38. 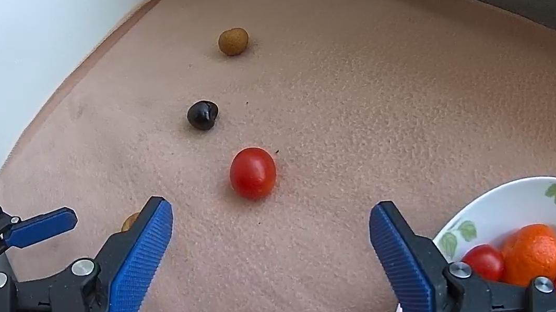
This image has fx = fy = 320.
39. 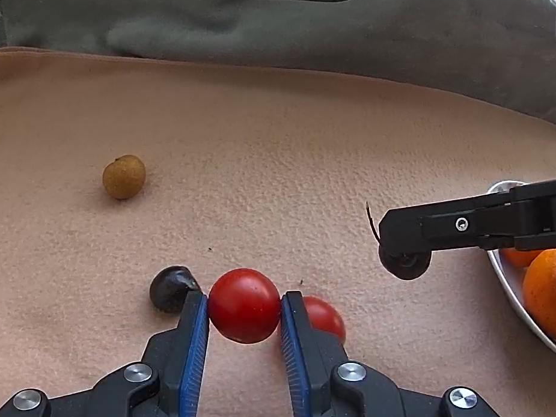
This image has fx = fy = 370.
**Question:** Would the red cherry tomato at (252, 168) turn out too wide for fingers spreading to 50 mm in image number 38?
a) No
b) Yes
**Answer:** a) No

